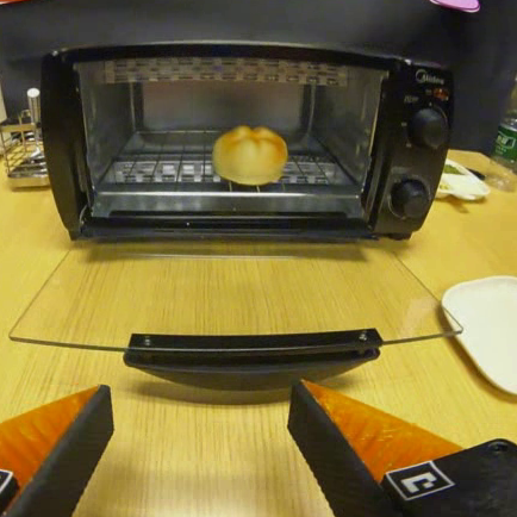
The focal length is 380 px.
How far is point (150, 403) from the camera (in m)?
0.192
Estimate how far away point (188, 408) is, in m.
0.189
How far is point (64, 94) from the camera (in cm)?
25.6
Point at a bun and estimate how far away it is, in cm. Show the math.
Pixel: (248, 155)
Opposite edges: (212, 154), (287, 158)
Size in pixels = √((287 − 212)² + (158 − 154)²) = 75 px
Actual size ≈ 6.6 cm
Distance from the camera = focal length × actual size / size in pixels = 380 × 6.6 / 75 = 33.4 cm
